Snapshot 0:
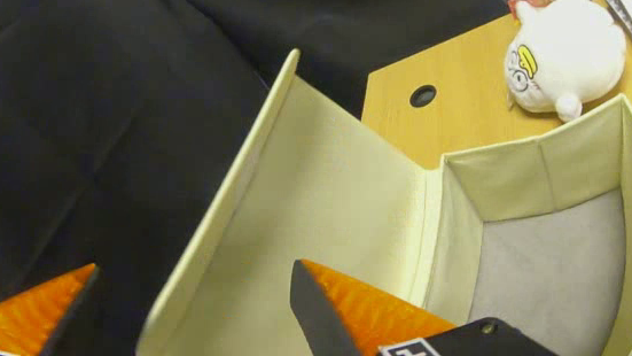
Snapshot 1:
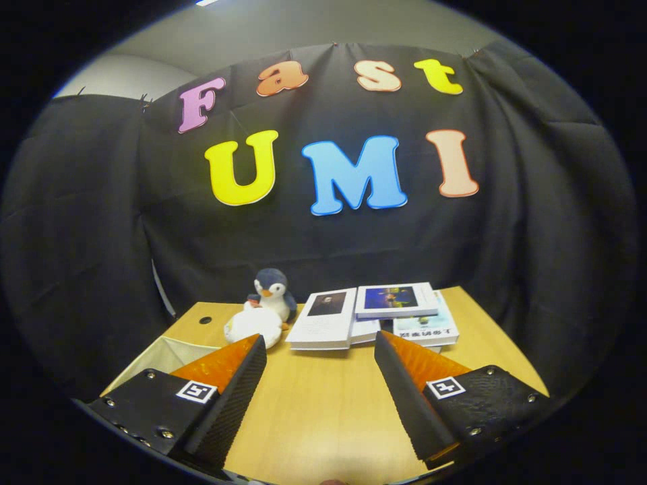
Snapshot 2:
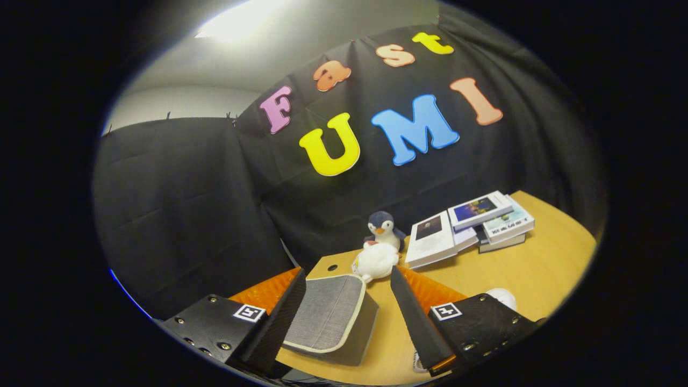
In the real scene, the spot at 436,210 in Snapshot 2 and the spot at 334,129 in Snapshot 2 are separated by 0.704 m, point to point.
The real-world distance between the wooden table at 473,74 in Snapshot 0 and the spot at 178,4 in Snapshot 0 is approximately 0.700 m.
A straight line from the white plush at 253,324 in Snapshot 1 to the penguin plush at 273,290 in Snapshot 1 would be 0.136 m long.
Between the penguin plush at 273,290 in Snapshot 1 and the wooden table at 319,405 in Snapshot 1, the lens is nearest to the wooden table.
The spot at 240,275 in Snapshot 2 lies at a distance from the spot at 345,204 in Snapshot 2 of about 0.769 m.
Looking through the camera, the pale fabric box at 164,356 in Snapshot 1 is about 0.356 m away.
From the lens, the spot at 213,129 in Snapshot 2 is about 0.844 m away.
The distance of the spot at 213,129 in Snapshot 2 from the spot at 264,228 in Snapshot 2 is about 0.878 m.
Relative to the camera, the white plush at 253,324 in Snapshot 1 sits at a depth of 0.544 m.
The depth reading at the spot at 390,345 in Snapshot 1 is 0.120 m.
